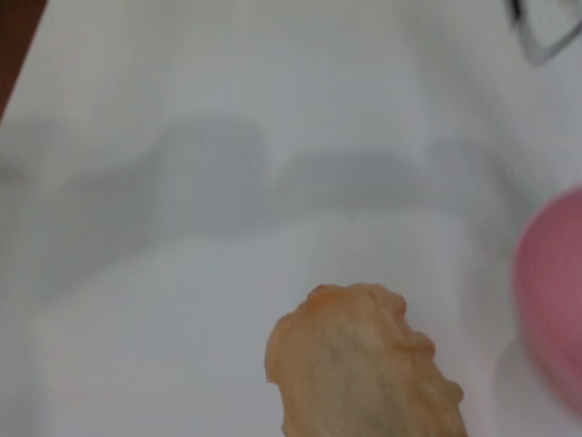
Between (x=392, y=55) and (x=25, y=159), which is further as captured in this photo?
(x=392, y=55)

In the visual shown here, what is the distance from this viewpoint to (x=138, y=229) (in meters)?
0.37

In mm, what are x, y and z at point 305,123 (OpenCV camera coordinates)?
(7, -81, 462)

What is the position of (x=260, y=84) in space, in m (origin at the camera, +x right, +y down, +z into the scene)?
(-0.032, -0.118, 0.479)

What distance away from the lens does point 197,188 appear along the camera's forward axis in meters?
0.40

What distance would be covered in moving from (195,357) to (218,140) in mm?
177

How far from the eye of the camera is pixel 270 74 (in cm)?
48.9

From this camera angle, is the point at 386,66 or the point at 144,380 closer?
the point at 144,380

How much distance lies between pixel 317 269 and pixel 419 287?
0.242ft

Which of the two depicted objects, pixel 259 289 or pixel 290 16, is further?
pixel 290 16

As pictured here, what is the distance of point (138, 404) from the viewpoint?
0.31 meters

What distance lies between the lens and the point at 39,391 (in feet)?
1.00

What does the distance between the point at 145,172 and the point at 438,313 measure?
0.23 metres

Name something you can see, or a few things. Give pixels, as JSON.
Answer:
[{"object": "bread", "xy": [364, 365]}, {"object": "pink bowl", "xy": [556, 290]}]

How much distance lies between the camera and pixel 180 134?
0.43 metres

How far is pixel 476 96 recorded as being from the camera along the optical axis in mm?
522

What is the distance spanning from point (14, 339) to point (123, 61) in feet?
0.81

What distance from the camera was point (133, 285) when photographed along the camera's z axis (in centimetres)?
35.0
